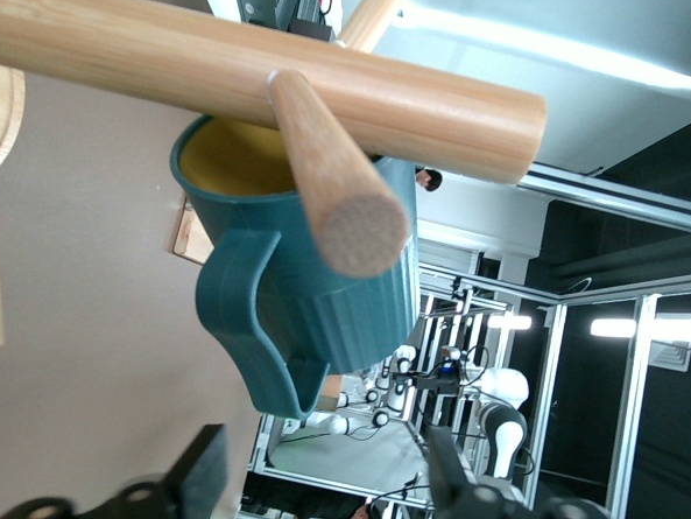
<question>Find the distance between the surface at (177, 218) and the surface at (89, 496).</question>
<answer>35 cm</answer>
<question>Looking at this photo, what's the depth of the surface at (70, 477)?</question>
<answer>48 cm</answer>
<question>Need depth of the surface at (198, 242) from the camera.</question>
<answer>67 cm</answer>
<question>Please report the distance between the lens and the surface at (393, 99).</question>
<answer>11 cm</answer>
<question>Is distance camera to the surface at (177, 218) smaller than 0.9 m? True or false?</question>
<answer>true</answer>
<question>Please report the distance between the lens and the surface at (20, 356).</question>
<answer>37 cm</answer>
